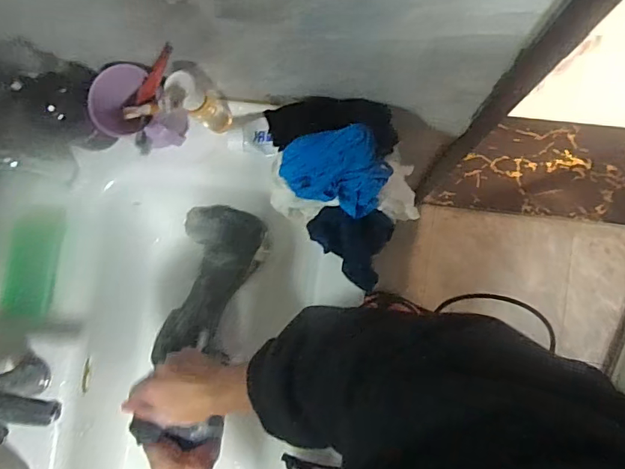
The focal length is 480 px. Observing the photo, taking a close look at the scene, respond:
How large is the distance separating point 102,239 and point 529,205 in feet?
3.633

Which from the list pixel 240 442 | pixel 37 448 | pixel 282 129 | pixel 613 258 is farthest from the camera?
pixel 613 258

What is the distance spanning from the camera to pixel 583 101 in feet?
4.327

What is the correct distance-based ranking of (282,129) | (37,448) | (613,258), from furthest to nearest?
1. (613,258)
2. (37,448)
3. (282,129)

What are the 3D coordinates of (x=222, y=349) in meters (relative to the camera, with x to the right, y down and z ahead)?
(-0.142, 0.181, 0.759)

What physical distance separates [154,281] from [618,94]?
1319 millimetres

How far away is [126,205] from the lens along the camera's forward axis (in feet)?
2.284

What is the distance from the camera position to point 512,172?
1.318 m

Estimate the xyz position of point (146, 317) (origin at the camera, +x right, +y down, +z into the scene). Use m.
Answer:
(-0.262, 0.131, 0.762)

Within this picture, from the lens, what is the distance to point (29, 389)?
0.622 metres

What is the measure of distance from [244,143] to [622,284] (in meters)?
1.169

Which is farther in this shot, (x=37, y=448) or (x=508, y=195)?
(x=508, y=195)

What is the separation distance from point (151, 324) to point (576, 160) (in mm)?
1181

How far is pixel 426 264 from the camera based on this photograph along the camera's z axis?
1337 millimetres

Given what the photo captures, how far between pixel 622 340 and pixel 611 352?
44 millimetres

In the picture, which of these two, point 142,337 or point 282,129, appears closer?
point 282,129

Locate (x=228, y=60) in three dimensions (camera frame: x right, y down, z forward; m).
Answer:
(-0.103, -0.213, 0.585)

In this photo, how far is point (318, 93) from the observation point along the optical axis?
58.9 cm

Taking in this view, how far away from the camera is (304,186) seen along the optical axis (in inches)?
22.66

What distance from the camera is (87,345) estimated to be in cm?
68.0

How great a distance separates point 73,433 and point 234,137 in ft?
1.523

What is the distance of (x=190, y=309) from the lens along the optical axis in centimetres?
75.4
